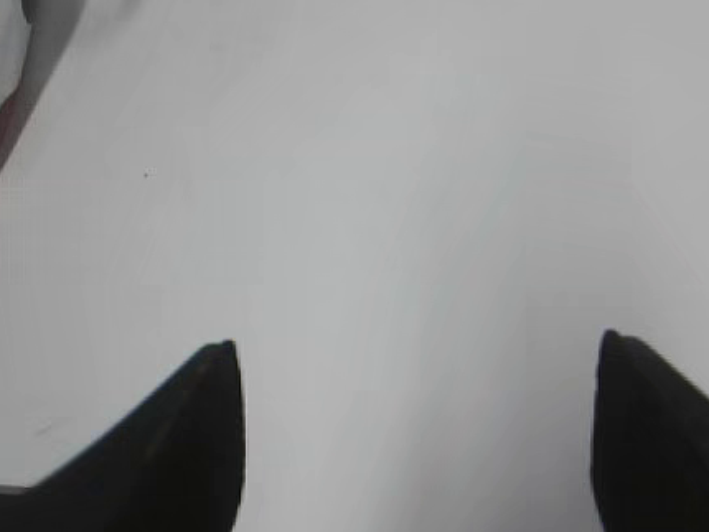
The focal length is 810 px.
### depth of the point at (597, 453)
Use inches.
5 in.

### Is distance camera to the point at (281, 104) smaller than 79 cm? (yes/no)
Yes.

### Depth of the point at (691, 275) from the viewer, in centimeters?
36 cm.

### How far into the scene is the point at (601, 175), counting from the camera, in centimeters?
39 cm.

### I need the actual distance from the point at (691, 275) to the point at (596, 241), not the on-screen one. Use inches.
2 in.

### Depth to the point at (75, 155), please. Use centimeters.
43 cm.

